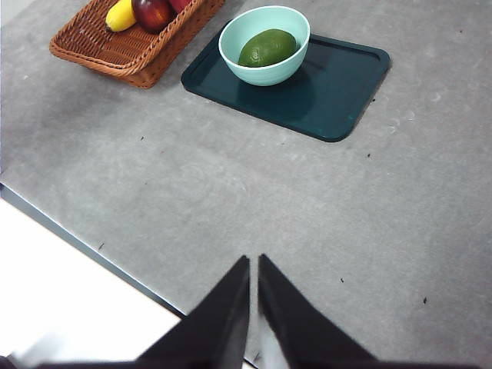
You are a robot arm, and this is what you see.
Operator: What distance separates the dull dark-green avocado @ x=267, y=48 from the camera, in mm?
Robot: 445 millimetres.
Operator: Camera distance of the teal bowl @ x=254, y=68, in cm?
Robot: 42 centimetres.
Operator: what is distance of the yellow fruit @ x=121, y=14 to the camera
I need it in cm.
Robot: 56 centimetres.
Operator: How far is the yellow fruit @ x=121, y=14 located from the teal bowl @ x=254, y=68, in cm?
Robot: 28 centimetres.
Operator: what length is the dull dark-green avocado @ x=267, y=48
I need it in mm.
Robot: 76 millimetres.
